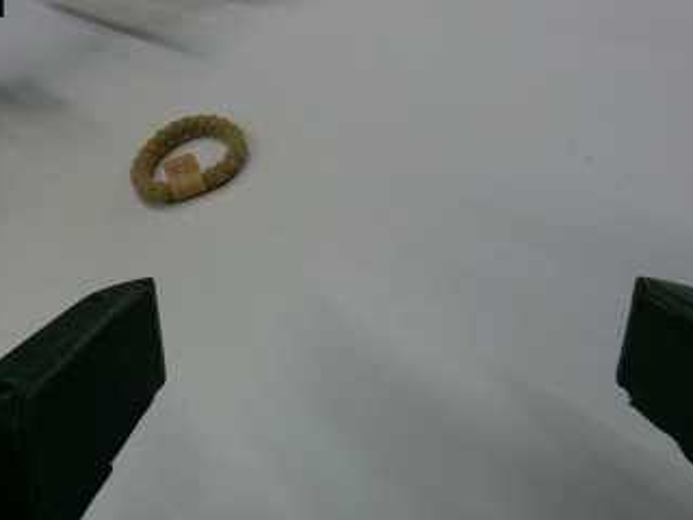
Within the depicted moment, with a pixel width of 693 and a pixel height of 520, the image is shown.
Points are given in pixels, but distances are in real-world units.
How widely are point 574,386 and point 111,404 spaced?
0.11m

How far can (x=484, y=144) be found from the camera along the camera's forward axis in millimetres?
191

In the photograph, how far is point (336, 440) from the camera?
12.6cm

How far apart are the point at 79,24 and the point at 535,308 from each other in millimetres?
424

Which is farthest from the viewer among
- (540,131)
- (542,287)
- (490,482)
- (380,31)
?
(380,31)

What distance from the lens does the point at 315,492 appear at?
0.389 feet

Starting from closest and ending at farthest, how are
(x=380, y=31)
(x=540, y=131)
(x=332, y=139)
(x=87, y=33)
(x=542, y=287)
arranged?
(x=542, y=287) → (x=540, y=131) → (x=332, y=139) → (x=380, y=31) → (x=87, y=33)

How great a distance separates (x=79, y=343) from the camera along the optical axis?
0.220 feet

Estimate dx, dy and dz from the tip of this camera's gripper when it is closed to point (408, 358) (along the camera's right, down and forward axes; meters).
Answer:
(0.009, 0.022, 0.025)

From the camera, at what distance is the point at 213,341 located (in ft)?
0.51

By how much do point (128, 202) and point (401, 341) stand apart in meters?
0.14

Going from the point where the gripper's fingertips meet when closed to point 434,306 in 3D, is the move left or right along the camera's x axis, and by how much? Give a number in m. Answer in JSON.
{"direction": "right", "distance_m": 0.019}

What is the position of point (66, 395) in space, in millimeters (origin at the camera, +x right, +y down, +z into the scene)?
(-38, 18, 63)

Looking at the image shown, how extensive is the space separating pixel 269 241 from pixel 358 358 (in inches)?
2.45

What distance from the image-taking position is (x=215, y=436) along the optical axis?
134 mm

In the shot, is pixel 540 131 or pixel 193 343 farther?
pixel 540 131

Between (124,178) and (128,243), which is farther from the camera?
(124,178)

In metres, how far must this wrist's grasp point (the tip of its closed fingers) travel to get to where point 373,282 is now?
0.04

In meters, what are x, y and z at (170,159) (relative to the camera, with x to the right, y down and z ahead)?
(-0.080, -0.045, 0.212)

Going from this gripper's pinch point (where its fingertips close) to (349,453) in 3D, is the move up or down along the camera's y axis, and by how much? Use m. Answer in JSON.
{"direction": "down", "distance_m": 0.044}

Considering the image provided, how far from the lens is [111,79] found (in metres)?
0.30

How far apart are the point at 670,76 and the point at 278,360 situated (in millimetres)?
196

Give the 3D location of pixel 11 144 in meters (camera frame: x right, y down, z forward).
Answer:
(-0.196, -0.068, 0.273)

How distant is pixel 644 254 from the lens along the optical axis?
143 millimetres

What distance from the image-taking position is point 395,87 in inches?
9.03

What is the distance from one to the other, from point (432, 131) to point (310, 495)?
149mm
